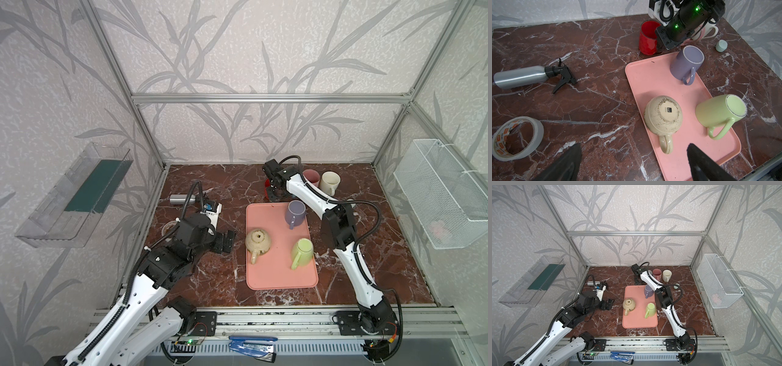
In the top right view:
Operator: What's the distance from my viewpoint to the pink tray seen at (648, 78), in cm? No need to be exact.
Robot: It's 39 cm away.
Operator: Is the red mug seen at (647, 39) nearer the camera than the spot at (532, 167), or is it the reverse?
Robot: The spot at (532, 167).
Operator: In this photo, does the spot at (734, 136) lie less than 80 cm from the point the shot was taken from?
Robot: Yes.
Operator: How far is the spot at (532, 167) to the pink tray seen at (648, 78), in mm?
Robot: approx 392 mm
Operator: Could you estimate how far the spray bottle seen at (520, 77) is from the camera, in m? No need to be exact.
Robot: Approximately 0.29 m.
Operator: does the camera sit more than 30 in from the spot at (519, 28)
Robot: No.
